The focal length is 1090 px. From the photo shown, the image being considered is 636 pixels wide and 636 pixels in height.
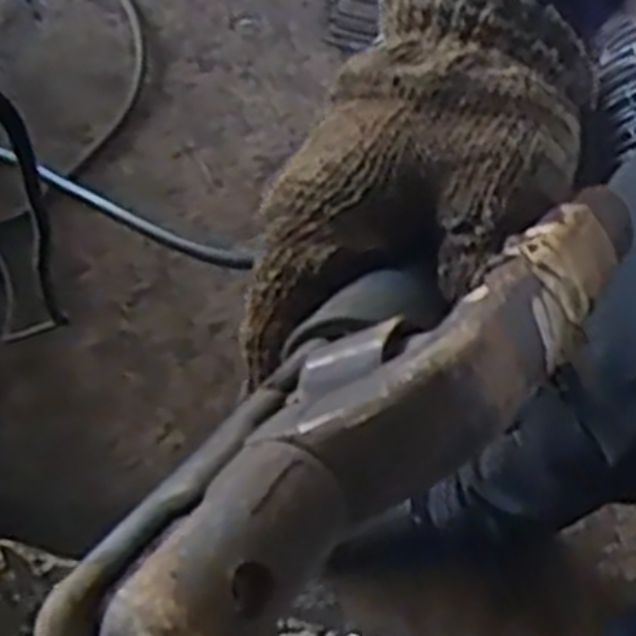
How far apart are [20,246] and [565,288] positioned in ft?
3.72

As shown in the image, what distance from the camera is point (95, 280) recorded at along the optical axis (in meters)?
1.34

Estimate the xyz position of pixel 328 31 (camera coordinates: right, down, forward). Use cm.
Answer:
(1.6, -39.2, 147.8)

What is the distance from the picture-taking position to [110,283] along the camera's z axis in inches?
52.76

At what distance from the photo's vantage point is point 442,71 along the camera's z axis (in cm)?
30.2

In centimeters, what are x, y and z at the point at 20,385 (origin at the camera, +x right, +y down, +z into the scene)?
(-32.5, 7.2, 123.8)

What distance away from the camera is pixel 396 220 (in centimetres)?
29.7

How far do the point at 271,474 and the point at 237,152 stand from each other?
1212 mm

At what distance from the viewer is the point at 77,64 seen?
1.46 meters

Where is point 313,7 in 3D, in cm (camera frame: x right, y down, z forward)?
(-0.6, -42.8, 149.0)

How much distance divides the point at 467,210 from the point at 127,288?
1.09 m

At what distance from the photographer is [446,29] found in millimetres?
319

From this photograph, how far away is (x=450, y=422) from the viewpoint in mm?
221

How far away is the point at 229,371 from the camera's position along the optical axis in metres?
1.28

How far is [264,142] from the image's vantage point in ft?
4.59
